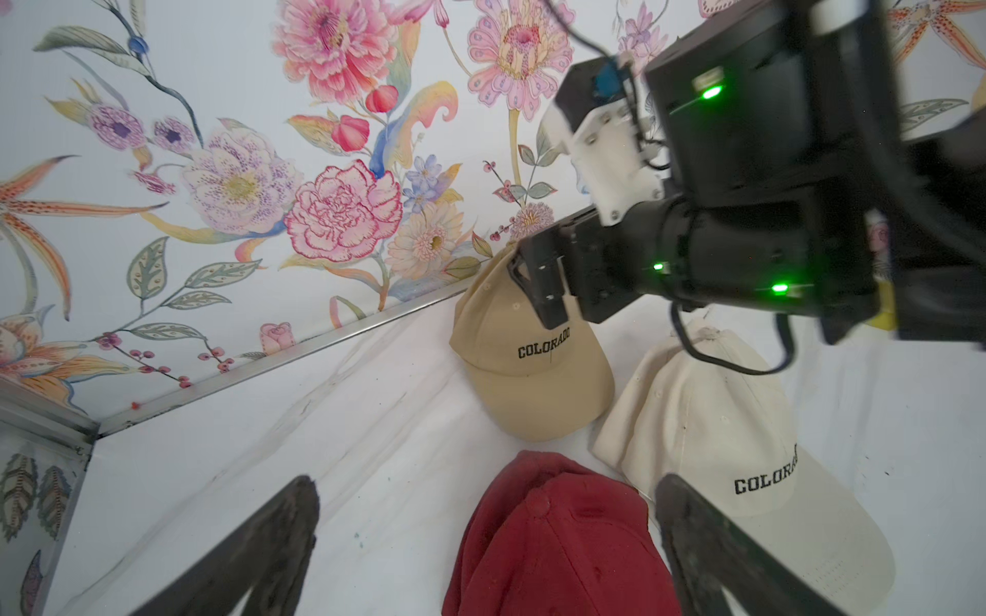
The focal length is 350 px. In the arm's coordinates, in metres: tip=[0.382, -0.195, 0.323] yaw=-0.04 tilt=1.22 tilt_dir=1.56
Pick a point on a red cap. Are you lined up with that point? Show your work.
Red cap: pixel (556, 553)
Spot straight below the gripper: (509, 586)
Offset right in the picture ≈ 0.032 m
Offset up in the picture ≈ 0.012 m
Picture right, in the arm's axes = (cos(yaw), sin(yaw)) = (cos(-0.04), sin(-0.04)) = (0.999, -0.040)
Picture up, in the arm's axes = (-sin(yaw), cos(yaw)) = (0.040, 0.999)
Move = offset right × picture right + offset up × picture up = 0.032 × (0.999, -0.040) + 0.012 × (0.040, 0.999) = (0.032, 0.011) m
Goal = tip + move = (0.382, -0.195) + (0.032, 0.011) = (0.414, -0.184) m
Length of the move = √(0.032² + 0.011²) = 0.034 m
Lined up (within 0.02 m)? 0.034 ≥ 0.02, so no
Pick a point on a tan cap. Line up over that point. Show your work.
Tan cap: pixel (539, 373)
Spot straight below the gripper: (509, 586)
Offset right in the picture ≈ 0.044 m
Offset up in the picture ≈ 0.207 m
Picture right, in the arm's axes = (cos(yaw), sin(yaw)) = (cos(-0.04), sin(-0.04)) = (0.999, -0.040)
Picture up, in the arm's axes = (-sin(yaw), cos(yaw)) = (0.040, 0.999)
Move = offset right × picture right + offset up × picture up = 0.044 × (0.999, -0.040) + 0.207 × (0.040, 0.999) = (0.052, 0.205) m
Goal = tip + move = (0.382, -0.195) + (0.052, 0.205) = (0.434, 0.010) m
Length of the move = √(0.052² + 0.205²) = 0.211 m
Lined up before moving (within 0.02 m)? 0.211 ≥ 0.02, so no
